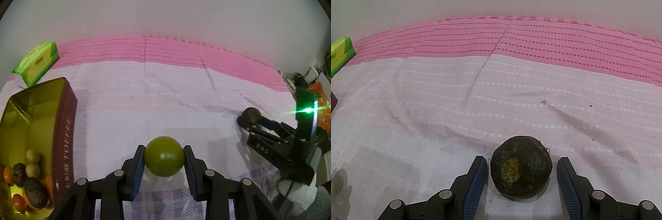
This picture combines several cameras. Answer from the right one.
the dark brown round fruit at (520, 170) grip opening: 0.037 m
